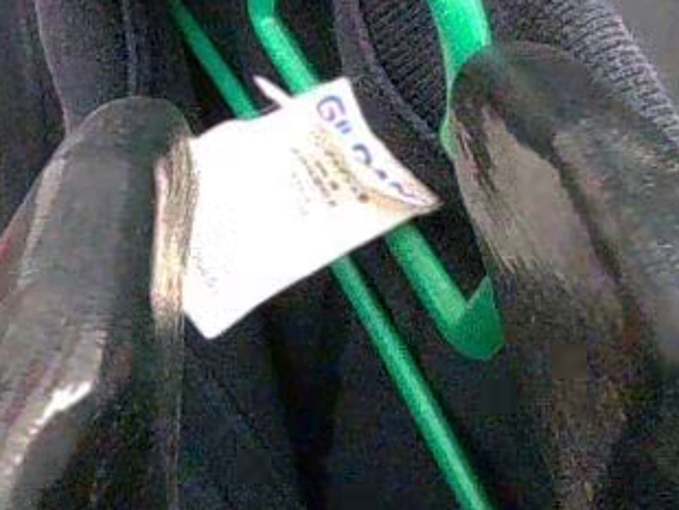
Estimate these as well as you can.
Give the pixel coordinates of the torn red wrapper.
I don't see a torn red wrapper.
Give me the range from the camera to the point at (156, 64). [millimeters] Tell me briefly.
The point at (156, 64) is at a depth of 144 millimetres.
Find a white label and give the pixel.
(292, 202)
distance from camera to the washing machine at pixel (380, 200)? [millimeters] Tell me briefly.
I can't tell, because I don't see any washing machine.
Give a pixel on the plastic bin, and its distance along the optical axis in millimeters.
I can't find the plastic bin in this picture.
